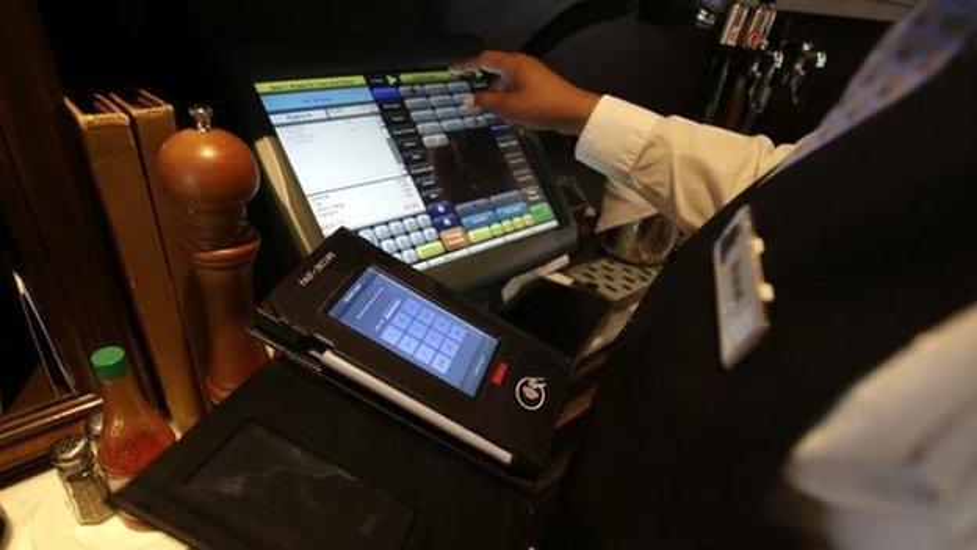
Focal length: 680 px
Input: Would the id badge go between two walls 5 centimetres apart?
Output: yes
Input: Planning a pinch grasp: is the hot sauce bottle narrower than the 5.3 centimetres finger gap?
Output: yes
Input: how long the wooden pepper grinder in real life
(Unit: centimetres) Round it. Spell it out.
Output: eighteen centimetres
